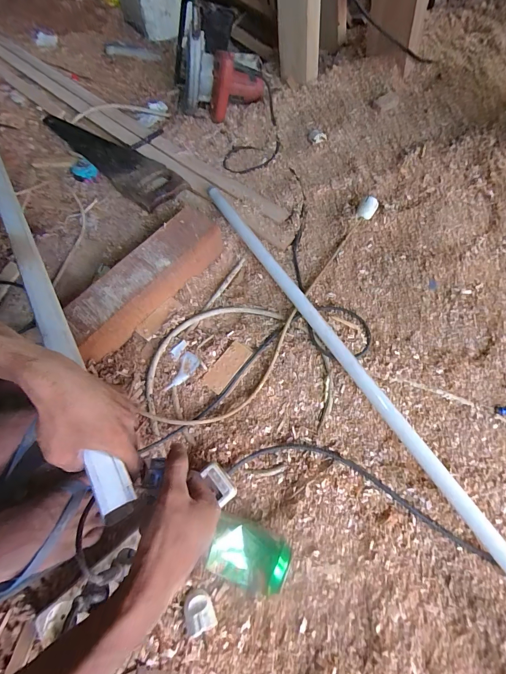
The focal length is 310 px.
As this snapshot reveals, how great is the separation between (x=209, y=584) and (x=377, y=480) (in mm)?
273

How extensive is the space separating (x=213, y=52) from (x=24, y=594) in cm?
119.2

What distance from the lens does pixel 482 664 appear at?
394mm

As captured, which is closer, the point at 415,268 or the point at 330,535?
the point at 330,535

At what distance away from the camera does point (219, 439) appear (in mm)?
498

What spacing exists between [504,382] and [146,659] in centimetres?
63.6

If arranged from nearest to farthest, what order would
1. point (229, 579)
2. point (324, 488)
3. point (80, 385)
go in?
point (80, 385)
point (229, 579)
point (324, 488)

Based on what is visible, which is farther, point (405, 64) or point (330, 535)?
point (405, 64)

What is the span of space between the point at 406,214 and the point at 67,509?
30.63 inches

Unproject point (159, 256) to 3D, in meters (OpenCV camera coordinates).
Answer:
(-0.175, -0.151, 0.577)

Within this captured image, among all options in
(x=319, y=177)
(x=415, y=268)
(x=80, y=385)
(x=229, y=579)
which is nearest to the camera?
(x=80, y=385)

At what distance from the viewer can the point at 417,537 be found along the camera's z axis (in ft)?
1.441

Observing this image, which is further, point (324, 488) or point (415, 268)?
point (415, 268)

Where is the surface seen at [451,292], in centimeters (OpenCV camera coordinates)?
(35.3, -8.0, 55.6)

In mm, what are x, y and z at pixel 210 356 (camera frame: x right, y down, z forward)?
(-75, 34, 554)

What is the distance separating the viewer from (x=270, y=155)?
2.579ft

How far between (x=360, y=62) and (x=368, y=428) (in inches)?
38.37

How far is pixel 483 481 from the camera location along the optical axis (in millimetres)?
463

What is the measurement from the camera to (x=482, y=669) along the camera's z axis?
39.2 cm

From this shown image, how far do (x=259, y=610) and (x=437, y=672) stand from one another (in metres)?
0.223

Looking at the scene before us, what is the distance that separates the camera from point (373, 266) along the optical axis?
1.956ft

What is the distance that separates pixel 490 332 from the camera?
1.749 feet

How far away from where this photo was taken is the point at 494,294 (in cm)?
56.0
